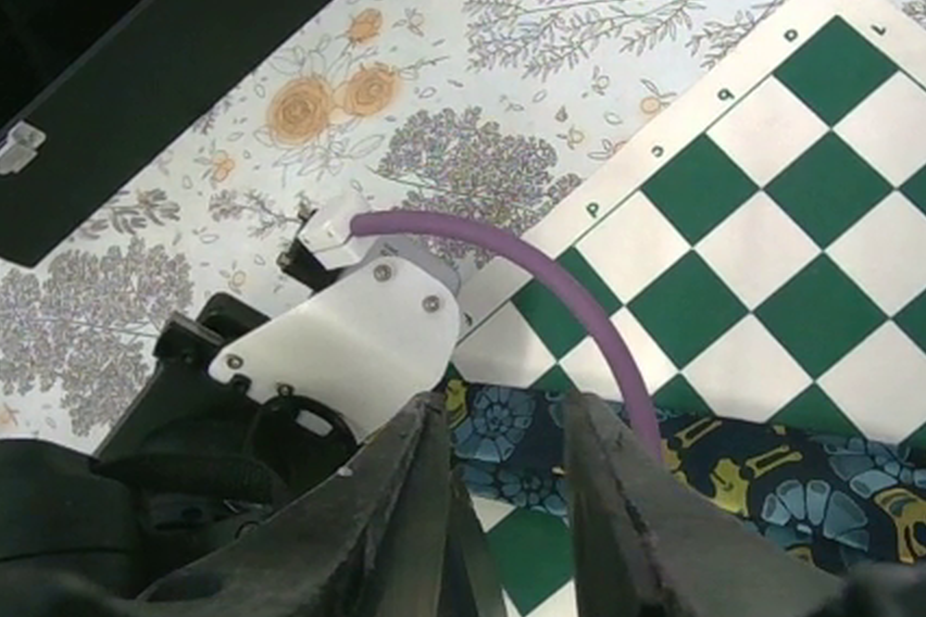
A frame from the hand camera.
is the chequered board at 874,268 on the gripper's right side
Return a boolean.
True
Quick one: depth of the chequered board at 874,268? Report lengths in cm. Leave out the unit.
36.3
